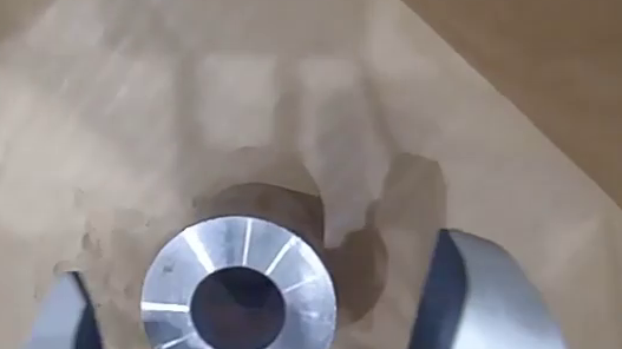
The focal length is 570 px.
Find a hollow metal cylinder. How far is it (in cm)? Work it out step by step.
Position in the image: (235, 304)
Edge pixels: (143, 322), (332, 280)
Size in the image = sqrt((332 - 143)^2 + (322 - 280)^2) = 194 px
Actual size: about 3.8 cm
Distance from the camera = focal length * actual size / size in the image = 570 * 3.8 / 194 = 11.2 cm
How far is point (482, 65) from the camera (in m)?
0.14
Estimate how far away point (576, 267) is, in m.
0.16
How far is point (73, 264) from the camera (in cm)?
16.3
